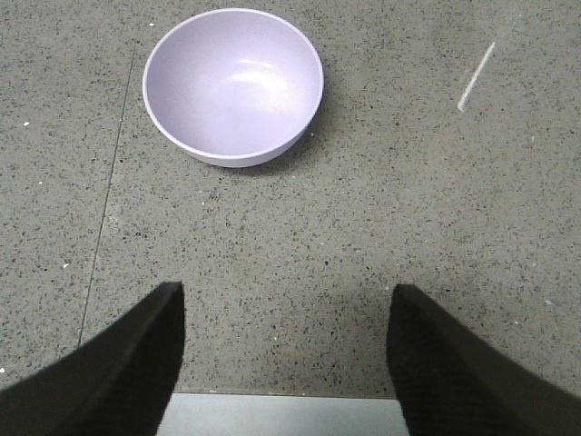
### Straight-line distance, point (x=69, y=148) to point (x=425, y=352)? Give it in centimeters.
~35.8 cm.

### distance from camera to point (x=78, y=49)? Give it in centimeters.
~41.3 cm.

### distance camera point (x=338, y=52)
Give it in centimeters.
~41.5 cm.

### Along the viewing direction, how far away is point (x=188, y=290)? Give it in centimeters.
~33.3 cm.

### How far does point (x=486, y=39) lie from the point of view of this shot? Give it in centimeters.
~42.4 cm.

